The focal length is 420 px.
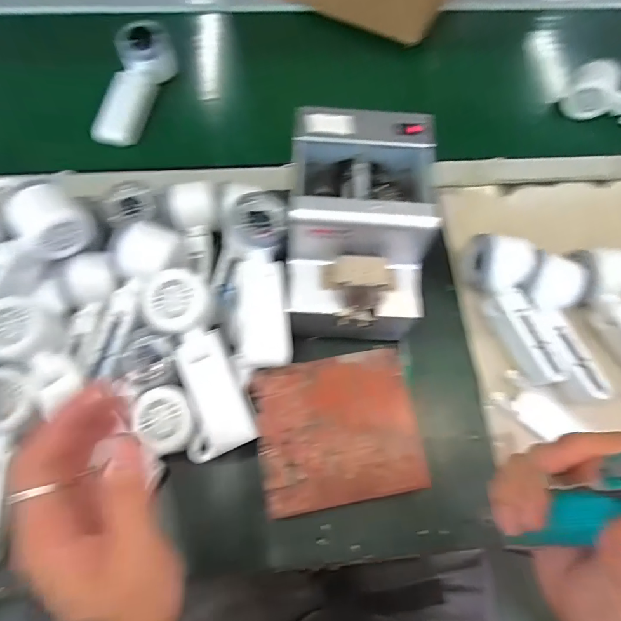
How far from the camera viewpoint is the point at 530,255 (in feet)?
1.46

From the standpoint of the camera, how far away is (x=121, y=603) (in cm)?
20.9

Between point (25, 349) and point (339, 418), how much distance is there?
285mm

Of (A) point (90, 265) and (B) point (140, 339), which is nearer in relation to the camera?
(B) point (140, 339)

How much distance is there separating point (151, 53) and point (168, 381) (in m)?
0.44

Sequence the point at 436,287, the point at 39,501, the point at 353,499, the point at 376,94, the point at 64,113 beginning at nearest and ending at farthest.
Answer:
the point at 39,501 < the point at 353,499 < the point at 436,287 < the point at 376,94 < the point at 64,113

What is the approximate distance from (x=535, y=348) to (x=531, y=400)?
56mm

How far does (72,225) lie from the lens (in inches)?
15.80

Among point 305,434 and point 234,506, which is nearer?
point 305,434

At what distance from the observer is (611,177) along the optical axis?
0.55 meters

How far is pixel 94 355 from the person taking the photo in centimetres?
39.5

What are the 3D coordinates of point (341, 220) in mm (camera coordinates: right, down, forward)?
(26, -75, 352)

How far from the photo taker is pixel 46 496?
0.21 m

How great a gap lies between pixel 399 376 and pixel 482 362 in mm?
118

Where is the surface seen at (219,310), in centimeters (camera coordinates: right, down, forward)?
(-8.9, 0.0, 41.3)

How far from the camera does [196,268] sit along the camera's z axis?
436 mm

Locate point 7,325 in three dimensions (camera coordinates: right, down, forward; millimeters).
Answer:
(-260, 13, 362)

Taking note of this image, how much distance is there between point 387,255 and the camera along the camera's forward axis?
0.41 m

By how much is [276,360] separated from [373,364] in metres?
0.10

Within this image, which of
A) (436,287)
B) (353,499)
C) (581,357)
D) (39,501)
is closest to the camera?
(39,501)

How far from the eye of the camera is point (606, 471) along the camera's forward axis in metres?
0.20

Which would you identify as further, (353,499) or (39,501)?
(353,499)

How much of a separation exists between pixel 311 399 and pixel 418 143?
0.25 metres
